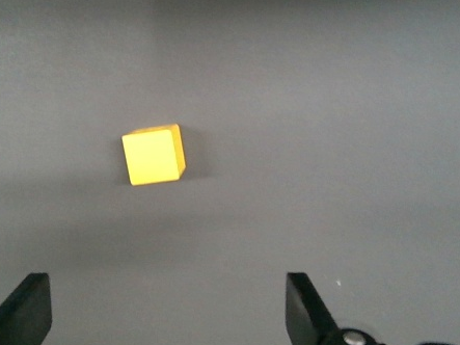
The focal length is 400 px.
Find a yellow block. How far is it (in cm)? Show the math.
Pixel: (153, 149)
Opposite edges: (150, 128), (158, 182)
Apparent span = √((158 − 150)² + (182 − 128)²) = 55 px
Real span ≈ 5.3 cm
Depth = focal length × real span / apparent span = 400 × 5.3 / 55 = 38.5 cm
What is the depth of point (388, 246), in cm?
45.2
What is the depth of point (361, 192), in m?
0.443
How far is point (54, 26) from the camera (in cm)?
42.3
